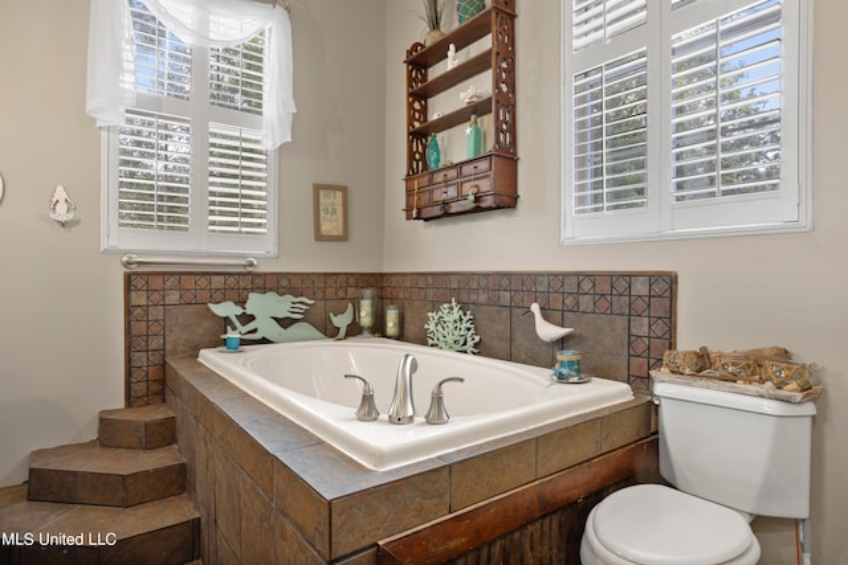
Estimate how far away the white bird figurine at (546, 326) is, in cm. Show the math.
Edge pixels: (531, 304), (571, 334)
Actual span ≈ 22.3 cm
Apparent span = √((571 - 531)² + (334 - 304)²) = 50 px
Focal length ≈ 490 px
Distance from the camera = focal length · actual span / apparent span = 490 · 22.3 / 50 = 218.5 cm
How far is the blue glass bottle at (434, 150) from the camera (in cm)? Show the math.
Edge pixels: (432, 134), (434, 169)
Actual span ≈ 20.7 cm
Apparent span = √((434 - 432)² + (169 - 134)²) = 35 px
Distance from the camera = focal length · actual span / apparent span = 490 · 20.7 / 35 = 289.8 cm
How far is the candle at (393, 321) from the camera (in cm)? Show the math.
Edge pixels: (392, 304), (392, 338)
Actual span ≈ 22.7 cm
Apparent span = 338 - 304 = 34 px
Distance from the camera = focal length · actual span / apparent span = 490 · 22.7 / 34 = 327.1 cm
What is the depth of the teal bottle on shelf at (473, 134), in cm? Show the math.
Edge pixels: (474, 115), (474, 158)
Actual span ≈ 22.4 cm
Apparent span = 158 - 115 = 43 px
Distance from the camera = focal length · actual span / apparent span = 490 · 22.4 / 43 = 255.3 cm
